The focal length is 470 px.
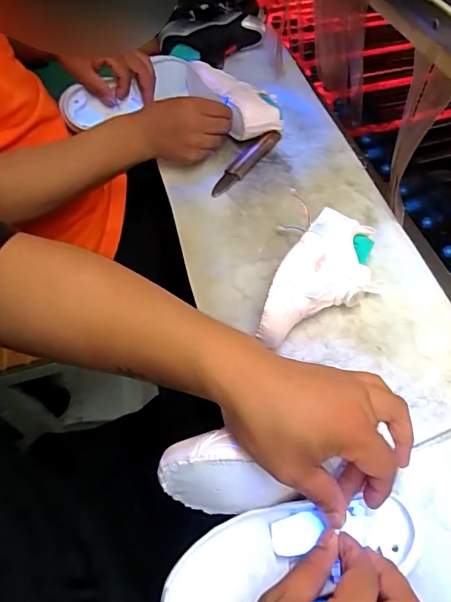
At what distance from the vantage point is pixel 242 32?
2.828 ft

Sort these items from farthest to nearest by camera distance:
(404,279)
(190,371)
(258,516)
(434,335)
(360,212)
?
1. (360,212)
2. (404,279)
3. (434,335)
4. (258,516)
5. (190,371)

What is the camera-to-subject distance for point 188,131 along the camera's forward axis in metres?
0.62

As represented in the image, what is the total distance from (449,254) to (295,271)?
0.27 m

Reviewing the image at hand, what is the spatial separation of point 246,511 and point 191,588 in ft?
0.20

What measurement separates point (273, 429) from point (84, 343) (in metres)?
0.15

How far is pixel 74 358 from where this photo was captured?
0.39m

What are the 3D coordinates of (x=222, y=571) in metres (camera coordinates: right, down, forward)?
(0.003, 0.197, 0.358)

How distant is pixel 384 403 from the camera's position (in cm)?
34.0

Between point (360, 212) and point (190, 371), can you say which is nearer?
point (190, 371)

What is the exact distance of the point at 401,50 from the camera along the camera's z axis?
93.1 centimetres

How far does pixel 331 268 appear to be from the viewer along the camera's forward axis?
46.9cm

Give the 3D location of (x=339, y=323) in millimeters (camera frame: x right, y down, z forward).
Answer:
(127, 23, 490)

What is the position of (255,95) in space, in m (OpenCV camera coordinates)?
(0.050, -0.307, 0.682)

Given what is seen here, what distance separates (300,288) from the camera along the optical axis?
1.479 ft

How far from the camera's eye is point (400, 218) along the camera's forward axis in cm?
57.3

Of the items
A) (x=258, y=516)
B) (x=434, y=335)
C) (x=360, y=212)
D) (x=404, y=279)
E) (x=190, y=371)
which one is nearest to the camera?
(x=190, y=371)

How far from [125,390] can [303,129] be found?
2.302 ft

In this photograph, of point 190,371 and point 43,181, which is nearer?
point 190,371

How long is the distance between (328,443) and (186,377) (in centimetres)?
11.0

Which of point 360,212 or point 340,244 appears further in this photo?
point 360,212

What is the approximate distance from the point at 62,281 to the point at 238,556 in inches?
9.57

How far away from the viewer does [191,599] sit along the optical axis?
1.132ft
